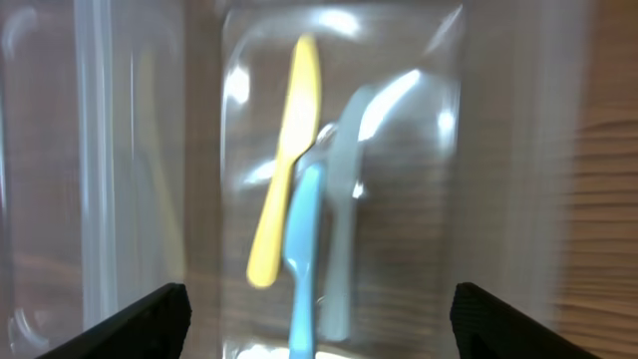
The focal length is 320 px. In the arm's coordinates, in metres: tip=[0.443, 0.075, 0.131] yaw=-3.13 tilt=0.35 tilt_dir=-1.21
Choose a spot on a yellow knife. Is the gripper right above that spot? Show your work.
Yellow knife: pixel (300, 123)
Going straight down, the gripper lands at: (340, 210)
Offset right in the image ~ -0.027 m
Offset up in the image ~ 0.060 m
Image right, in the arm's axes = (cos(yaw), sin(yaw)) = (cos(-3.13), sin(-3.13)) = (-1.000, -0.012)
Image up, in the arm's axes = (-sin(yaw), cos(yaw)) = (0.012, -1.000)
Move = offset right * image right + offset up * image up = -0.027 * (-1.000, -0.012) + 0.060 * (0.012, -1.000) = (0.028, -0.060) m
Goal = tip + move = (0.443, 0.075) + (0.028, -0.060) = (0.471, 0.015) m
Length of the move = sqrt(0.028**2 + (-0.060)**2) = 0.066 m
Lined up (within 0.02 m)? 0.066 >= 0.02, so no
